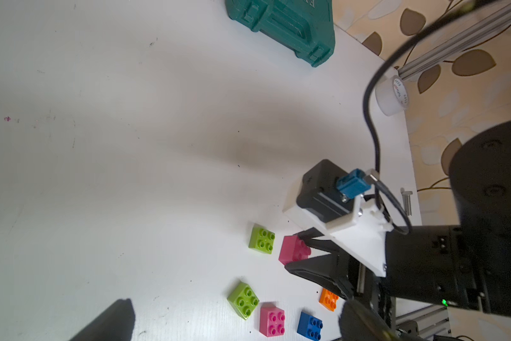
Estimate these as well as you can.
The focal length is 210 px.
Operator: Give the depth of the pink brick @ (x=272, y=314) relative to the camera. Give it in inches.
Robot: 12.2 inches
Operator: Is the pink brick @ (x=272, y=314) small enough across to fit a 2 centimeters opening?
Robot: No
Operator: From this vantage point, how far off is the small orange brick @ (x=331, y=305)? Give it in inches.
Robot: 15.1 inches
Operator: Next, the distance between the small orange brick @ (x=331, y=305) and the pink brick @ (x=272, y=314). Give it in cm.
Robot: 14.4 centimeters
